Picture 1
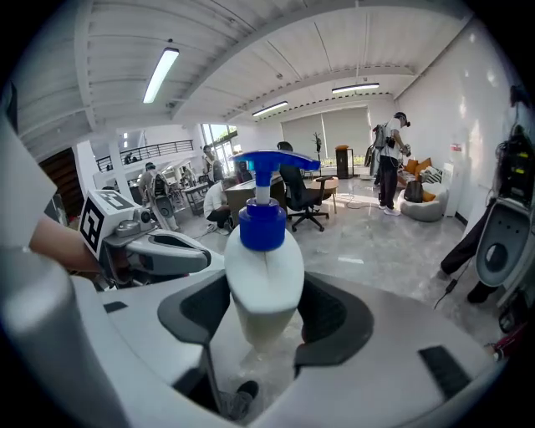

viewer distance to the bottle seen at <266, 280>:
0.06 m
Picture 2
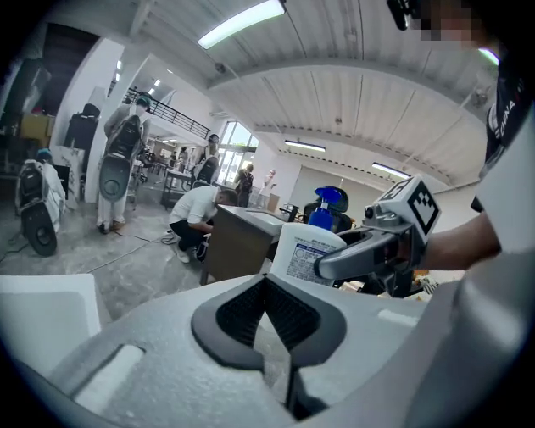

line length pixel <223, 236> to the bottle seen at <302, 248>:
0.82 m
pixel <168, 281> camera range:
0.87 m
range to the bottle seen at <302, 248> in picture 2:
0.14 m
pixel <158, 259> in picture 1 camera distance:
0.12 m
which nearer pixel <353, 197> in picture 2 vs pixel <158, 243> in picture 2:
pixel <158, 243> in picture 2
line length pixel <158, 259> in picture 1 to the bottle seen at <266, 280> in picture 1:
0.14 m
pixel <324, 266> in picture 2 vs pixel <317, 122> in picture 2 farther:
pixel <317, 122> in picture 2
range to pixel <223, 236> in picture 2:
0.87 m
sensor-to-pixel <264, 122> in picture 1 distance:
4.90 m
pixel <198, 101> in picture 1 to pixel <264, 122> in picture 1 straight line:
3.27 m
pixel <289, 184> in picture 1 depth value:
1.58 m
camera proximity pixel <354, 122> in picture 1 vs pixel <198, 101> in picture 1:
pixel <198, 101> in picture 1
